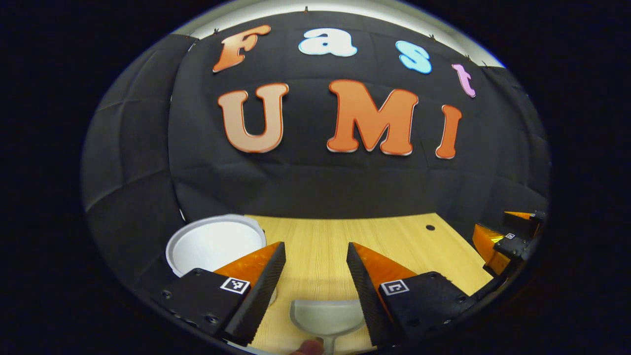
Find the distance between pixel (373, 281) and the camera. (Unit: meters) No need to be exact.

about 0.07 meters

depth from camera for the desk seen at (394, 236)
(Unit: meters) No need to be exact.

about 0.43 meters

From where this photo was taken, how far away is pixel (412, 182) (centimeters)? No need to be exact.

about 46 centimeters

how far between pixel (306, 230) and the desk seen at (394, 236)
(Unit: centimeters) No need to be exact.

about 29 centimeters

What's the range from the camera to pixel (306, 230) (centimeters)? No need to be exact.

about 49 centimeters

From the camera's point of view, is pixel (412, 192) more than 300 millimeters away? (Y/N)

Y

